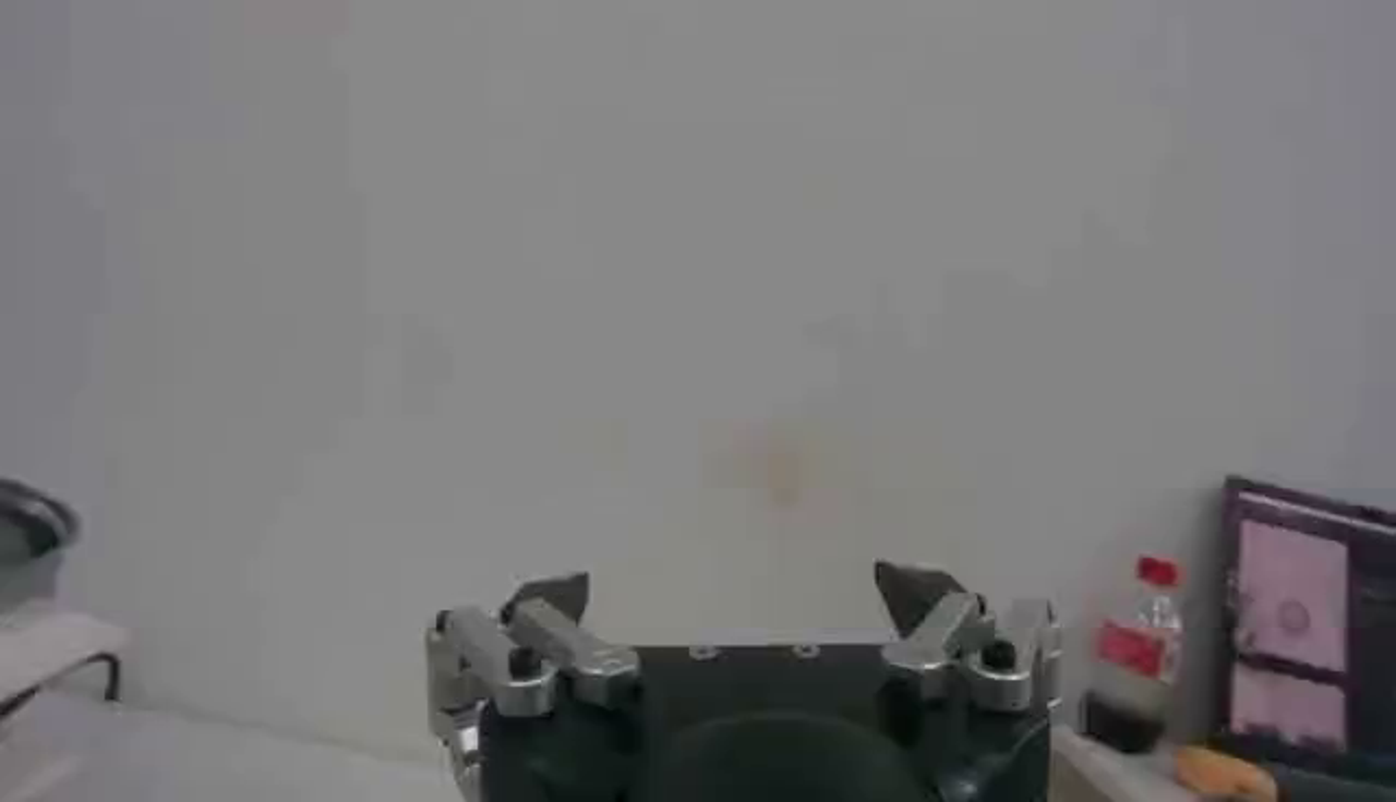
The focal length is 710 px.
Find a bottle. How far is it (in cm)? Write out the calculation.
Location: (1141, 630)
Endpoints: (1114, 746), (1160, 558)
Size in pixels = √((1160 - 1114)² + (746 - 558)²) = 194 px
Real size ≈ 16.5 cm
Depth = focal length · real size / size in pixels = 710 · 16.5 / 194 = 60.4 cm
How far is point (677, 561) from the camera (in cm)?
61.8
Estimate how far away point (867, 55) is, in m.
0.622
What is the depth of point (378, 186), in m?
0.588
